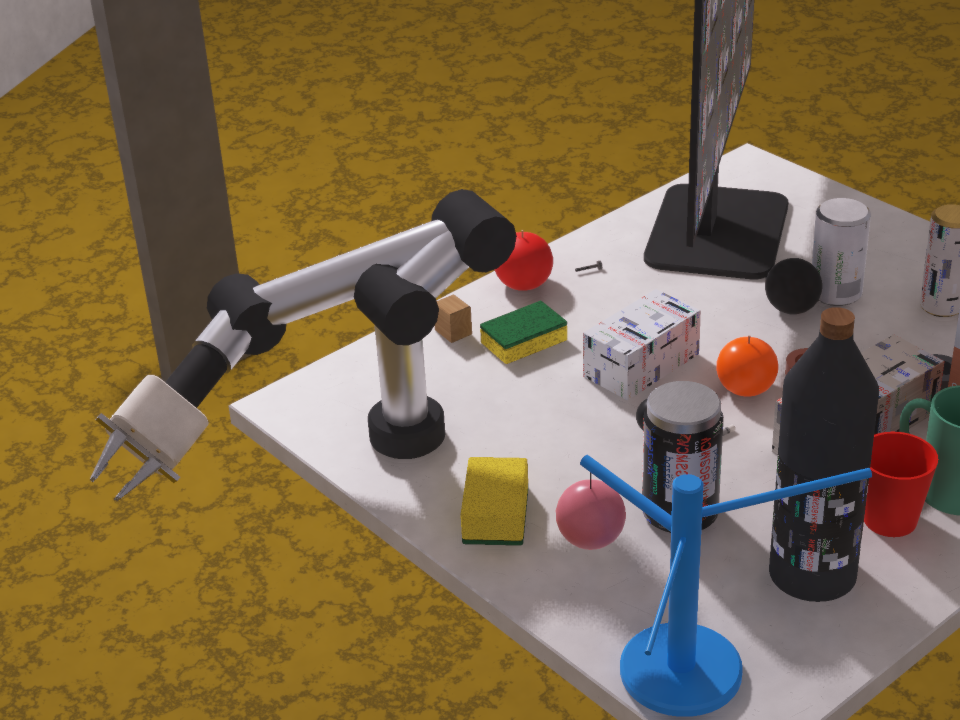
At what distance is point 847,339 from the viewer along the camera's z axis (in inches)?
58.95

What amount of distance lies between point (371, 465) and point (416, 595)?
1.040m

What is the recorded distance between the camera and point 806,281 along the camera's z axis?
2015 mm

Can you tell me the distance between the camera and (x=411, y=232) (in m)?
1.788

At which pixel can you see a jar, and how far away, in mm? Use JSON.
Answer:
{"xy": [682, 443], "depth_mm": 1656}

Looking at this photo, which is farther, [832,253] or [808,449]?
[832,253]

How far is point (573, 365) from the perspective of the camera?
78.35 inches

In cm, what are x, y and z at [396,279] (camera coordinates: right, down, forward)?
(-8.9, -8.6, 176.0)

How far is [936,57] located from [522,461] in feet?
10.220

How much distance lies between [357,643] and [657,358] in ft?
3.399

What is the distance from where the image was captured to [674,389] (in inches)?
66.64

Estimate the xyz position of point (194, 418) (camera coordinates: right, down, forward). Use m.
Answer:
(-0.302, 0.062, 1.746)

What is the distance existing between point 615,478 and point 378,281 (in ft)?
1.290

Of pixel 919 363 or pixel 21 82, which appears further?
pixel 21 82

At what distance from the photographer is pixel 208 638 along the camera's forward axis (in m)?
2.784

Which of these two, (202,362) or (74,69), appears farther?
(74,69)

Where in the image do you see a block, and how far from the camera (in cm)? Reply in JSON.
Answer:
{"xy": [453, 318], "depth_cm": 202.0}

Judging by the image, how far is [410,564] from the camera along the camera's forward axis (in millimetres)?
2914

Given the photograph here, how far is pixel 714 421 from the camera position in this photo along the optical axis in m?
1.660
